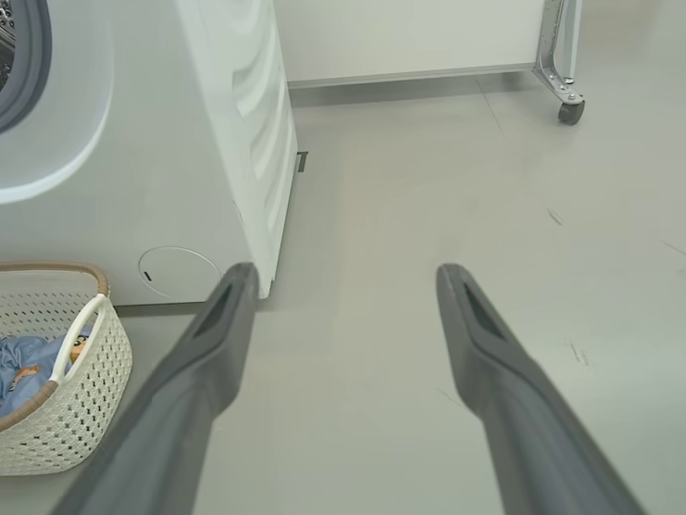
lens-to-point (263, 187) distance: 65 centimeters.
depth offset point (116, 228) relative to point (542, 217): -22 centimeters.
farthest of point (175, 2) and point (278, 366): Point (278, 366).
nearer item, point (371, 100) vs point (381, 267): Point (381, 267).
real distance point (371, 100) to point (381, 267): 61 centimeters.
